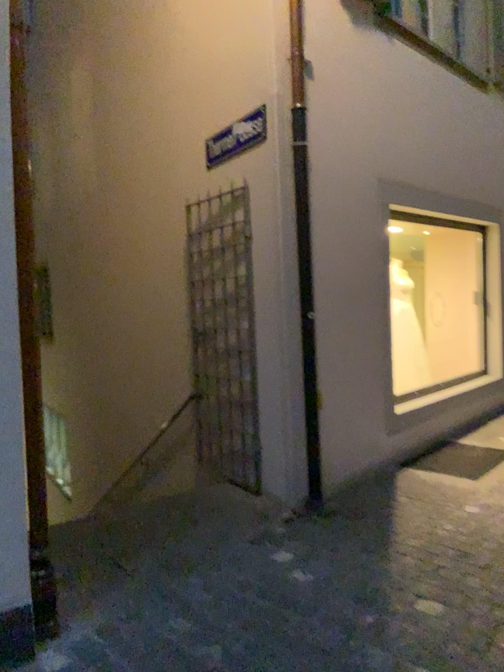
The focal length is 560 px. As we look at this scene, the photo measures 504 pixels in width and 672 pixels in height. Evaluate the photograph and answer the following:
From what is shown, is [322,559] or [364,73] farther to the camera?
[364,73]

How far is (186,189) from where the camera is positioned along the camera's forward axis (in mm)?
4523

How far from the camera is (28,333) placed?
90.5 inches

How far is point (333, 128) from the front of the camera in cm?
394

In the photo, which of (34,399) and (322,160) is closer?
(34,399)

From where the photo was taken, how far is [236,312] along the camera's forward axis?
157 inches

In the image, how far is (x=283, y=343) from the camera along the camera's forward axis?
3.59m

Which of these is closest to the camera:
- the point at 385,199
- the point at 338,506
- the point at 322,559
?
the point at 322,559

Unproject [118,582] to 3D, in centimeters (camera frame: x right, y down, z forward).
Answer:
(-64, 122, 269)

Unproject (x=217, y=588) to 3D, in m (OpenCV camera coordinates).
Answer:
(-0.15, 1.21, 2.61)

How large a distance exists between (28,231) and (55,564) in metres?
1.72

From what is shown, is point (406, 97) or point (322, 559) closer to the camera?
point (322, 559)

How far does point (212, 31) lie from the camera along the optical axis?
160 inches

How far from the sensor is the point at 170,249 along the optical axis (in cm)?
495

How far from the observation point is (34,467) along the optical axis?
222 centimetres

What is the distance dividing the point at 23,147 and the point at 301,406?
219 centimetres

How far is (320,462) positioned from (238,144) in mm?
2239

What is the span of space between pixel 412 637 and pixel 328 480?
1781 millimetres

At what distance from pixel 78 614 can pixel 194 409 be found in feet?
7.61

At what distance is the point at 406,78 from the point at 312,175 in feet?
5.57

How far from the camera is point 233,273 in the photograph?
398 centimetres

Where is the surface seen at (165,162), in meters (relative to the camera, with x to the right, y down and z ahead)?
(-0.72, -1.39, 4.70)

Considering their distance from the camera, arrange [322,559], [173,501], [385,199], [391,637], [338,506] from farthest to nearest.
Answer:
[385,199]
[173,501]
[338,506]
[322,559]
[391,637]
